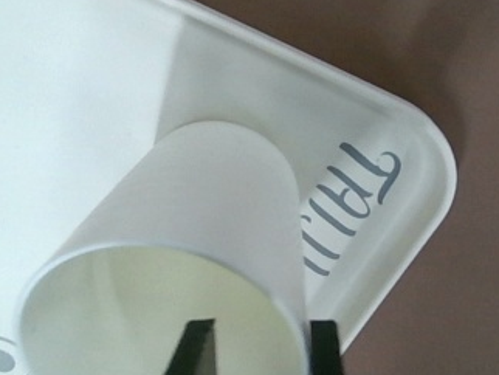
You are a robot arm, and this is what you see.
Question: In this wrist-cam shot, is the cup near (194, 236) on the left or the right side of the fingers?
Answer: left

